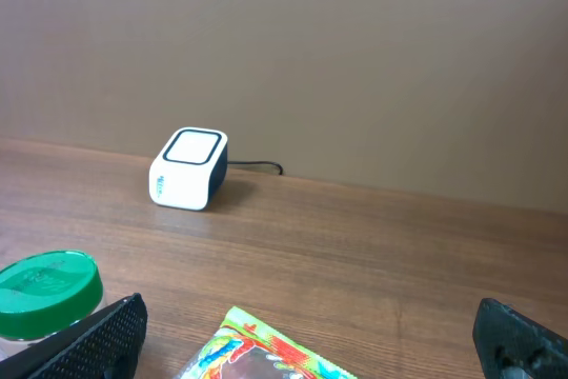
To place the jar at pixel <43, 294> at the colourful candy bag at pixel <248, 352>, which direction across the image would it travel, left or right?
Right
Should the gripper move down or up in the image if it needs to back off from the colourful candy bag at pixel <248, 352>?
Up
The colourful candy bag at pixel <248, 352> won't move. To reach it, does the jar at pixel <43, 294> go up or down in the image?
Down
